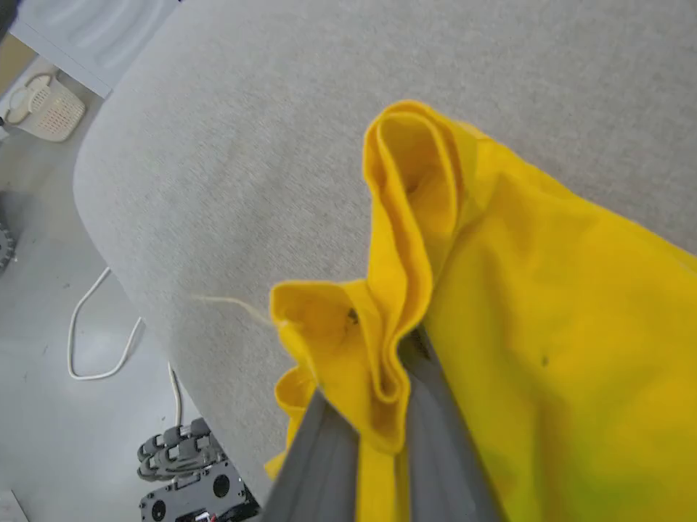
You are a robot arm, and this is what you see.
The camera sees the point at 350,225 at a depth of 17.8 centimeters.
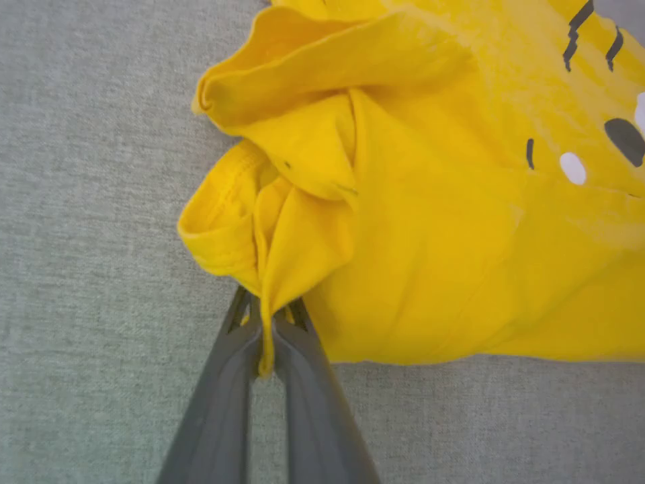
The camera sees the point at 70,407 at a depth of 9.1 centimeters.
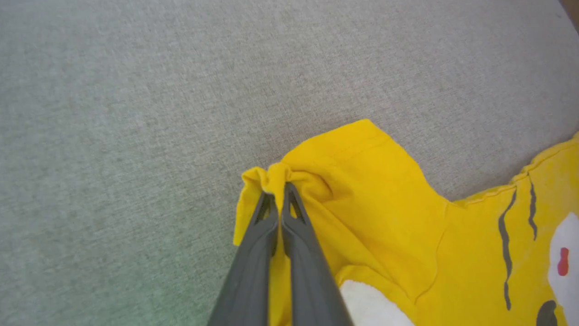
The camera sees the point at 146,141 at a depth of 11.8 centimeters.
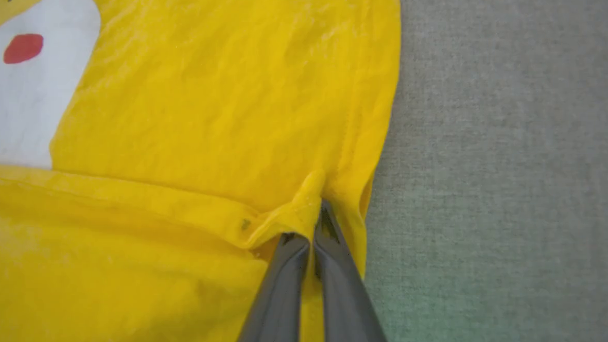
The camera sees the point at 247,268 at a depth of 9.4 centimeters.
